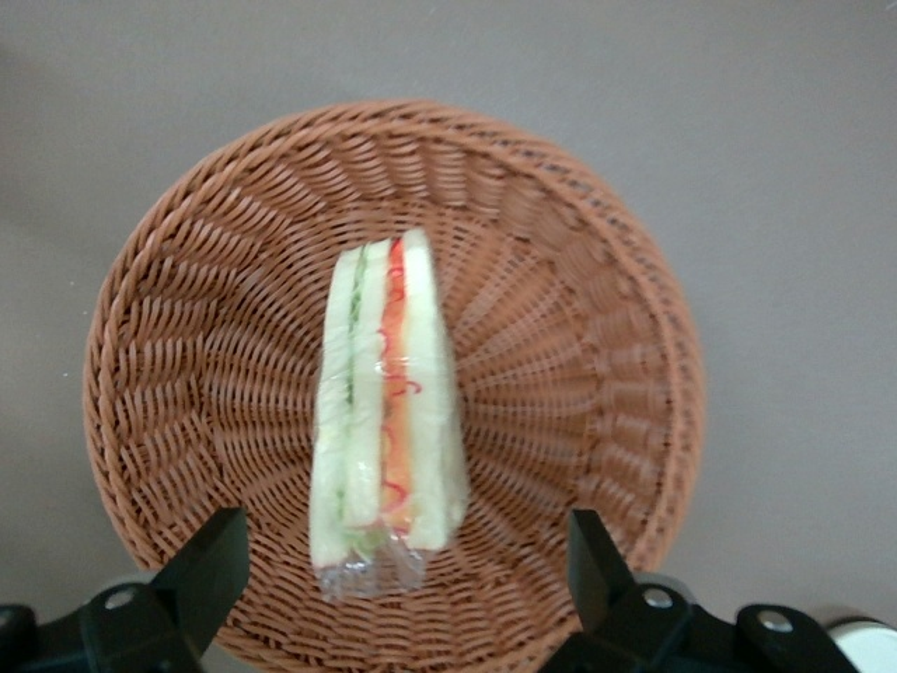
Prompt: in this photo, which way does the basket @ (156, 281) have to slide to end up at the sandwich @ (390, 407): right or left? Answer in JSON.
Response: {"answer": "right"}

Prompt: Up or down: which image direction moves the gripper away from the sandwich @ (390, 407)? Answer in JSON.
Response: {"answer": "down"}

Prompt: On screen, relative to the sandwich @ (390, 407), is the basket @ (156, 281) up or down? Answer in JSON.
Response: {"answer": "up"}

